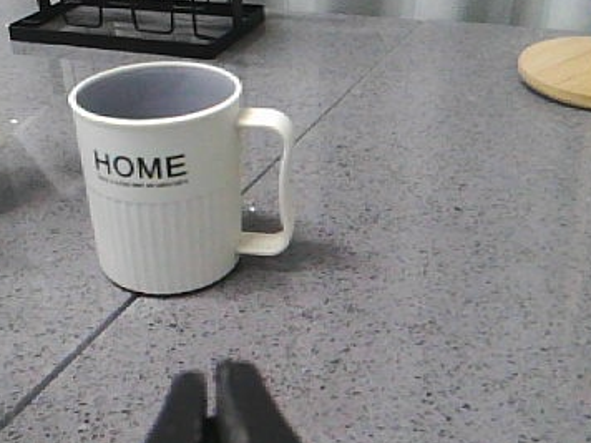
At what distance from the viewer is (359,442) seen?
0.322 metres

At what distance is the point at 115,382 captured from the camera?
34.9 cm

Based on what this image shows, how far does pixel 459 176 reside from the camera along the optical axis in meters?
0.514

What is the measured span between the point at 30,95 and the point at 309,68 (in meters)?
0.232

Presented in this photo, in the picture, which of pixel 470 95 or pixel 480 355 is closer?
pixel 480 355

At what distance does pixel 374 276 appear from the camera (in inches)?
16.57

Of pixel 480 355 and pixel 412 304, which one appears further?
pixel 412 304

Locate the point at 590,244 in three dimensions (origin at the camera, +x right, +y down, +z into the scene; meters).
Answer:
(0.151, 0.012, 0.445)

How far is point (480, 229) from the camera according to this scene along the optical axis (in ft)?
1.506

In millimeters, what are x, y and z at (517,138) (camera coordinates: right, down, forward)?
(145, -55, 560)

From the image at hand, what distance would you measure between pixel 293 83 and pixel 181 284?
0.300 metres

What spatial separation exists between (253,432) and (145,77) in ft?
1.110

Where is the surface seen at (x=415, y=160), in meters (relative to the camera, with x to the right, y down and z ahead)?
(0.076, -0.040, 0.536)

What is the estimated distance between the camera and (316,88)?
65.0 cm

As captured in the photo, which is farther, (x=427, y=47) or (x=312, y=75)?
(x=427, y=47)

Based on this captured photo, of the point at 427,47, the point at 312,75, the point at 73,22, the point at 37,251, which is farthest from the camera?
the point at 73,22

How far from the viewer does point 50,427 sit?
0.325 metres

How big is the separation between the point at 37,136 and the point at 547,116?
0.360 metres

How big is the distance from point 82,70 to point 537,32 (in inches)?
15.86

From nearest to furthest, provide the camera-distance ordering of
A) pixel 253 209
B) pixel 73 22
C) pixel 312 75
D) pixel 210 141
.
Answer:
pixel 210 141
pixel 253 209
pixel 312 75
pixel 73 22

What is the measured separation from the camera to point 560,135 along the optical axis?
22.22 inches

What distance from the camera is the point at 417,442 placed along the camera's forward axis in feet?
1.059

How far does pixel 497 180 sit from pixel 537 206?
3.6 cm
